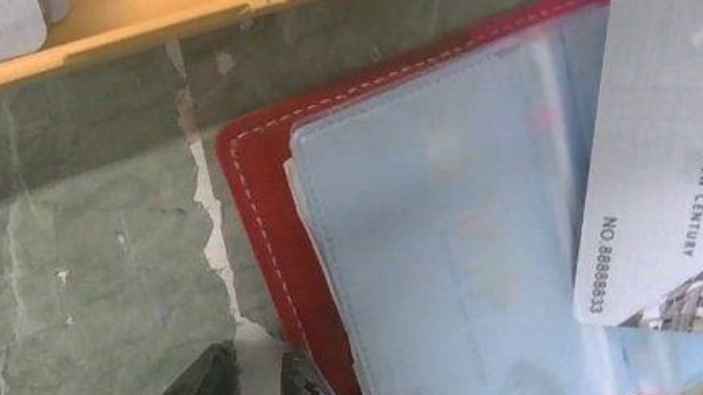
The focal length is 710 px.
in the photo, which way should the gripper shift sideways to get out of the way of the open dark red card holder located at (446, 256)?
left
Is the gripper's fingertip position past the open dark red card holder located at (446, 256) after moving 3 cm forward? (yes/no)
yes
